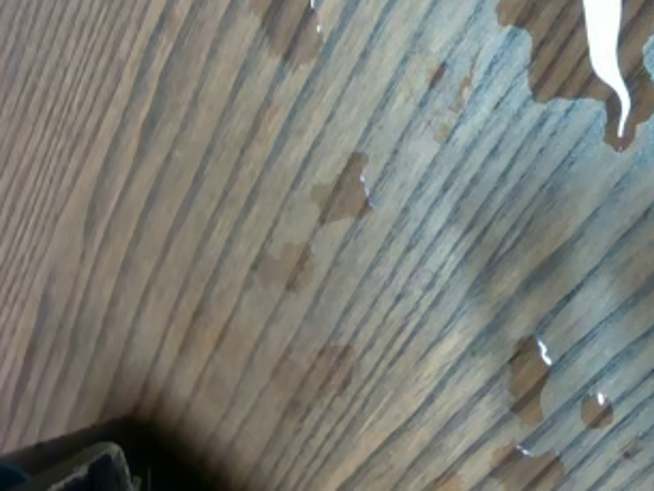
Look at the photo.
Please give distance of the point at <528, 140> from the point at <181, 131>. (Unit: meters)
0.104 m

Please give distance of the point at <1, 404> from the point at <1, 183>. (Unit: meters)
0.087 m

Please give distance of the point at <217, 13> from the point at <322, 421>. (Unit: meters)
0.118 m

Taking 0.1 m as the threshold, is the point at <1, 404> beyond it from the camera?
yes

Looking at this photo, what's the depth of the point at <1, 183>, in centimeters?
26.0 cm

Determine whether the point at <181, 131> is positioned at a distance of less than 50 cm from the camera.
yes

